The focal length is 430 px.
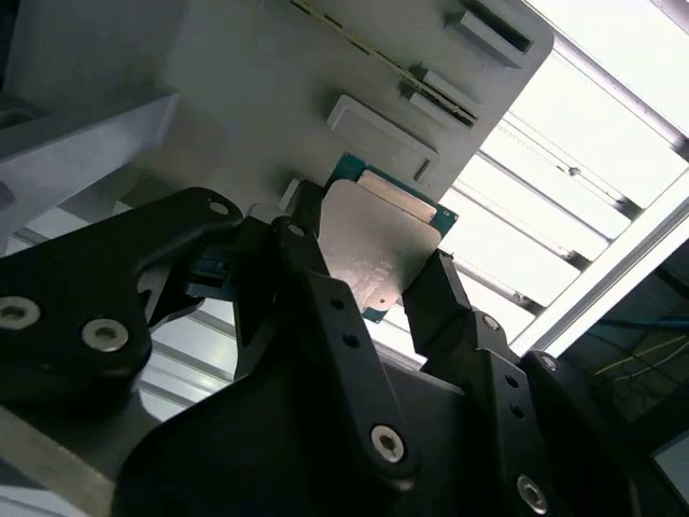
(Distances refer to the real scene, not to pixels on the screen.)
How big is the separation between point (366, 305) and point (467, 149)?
11.2 cm

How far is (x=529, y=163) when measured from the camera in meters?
0.228

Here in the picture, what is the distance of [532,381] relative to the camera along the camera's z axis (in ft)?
0.346

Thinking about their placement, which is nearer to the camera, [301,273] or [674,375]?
[301,273]

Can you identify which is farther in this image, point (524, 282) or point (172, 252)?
point (524, 282)

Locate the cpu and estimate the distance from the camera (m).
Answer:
[377, 242], 0.143 m

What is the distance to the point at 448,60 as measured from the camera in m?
0.198

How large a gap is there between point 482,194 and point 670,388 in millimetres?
1598

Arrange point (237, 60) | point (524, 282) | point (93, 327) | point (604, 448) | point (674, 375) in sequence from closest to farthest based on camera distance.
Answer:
point (93, 327), point (604, 448), point (237, 60), point (524, 282), point (674, 375)

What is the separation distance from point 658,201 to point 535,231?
0.221 ft

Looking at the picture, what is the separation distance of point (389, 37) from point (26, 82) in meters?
0.176

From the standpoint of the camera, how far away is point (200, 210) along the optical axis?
0.340 ft

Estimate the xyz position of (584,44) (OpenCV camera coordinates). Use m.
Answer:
(0.115, -0.101, 0.201)

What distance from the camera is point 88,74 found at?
20.2 cm

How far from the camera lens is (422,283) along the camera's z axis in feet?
0.476

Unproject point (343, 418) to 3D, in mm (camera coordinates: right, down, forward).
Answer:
(0, 24, 62)

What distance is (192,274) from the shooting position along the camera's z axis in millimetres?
101

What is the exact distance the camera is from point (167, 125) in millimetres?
212
